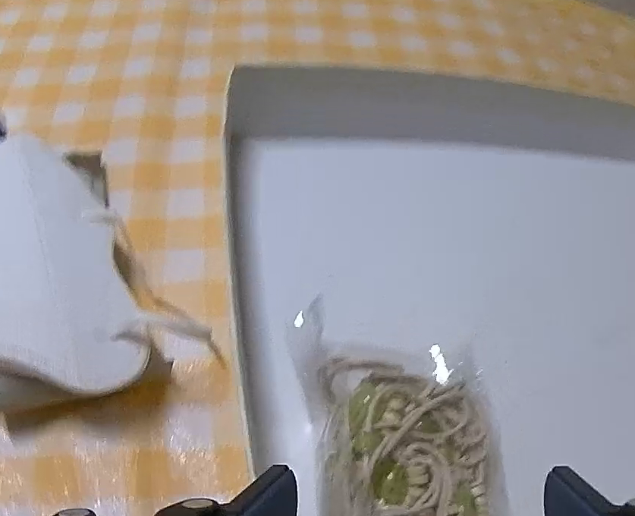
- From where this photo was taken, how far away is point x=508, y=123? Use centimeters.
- 33.3cm
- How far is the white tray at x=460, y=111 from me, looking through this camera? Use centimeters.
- 32.2cm
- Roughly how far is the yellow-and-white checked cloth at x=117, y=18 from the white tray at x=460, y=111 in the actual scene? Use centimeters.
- 25.7cm
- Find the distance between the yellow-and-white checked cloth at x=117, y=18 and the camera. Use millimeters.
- 376mm
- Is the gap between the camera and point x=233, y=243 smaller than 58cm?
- yes
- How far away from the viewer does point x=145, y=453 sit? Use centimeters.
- 21.1cm
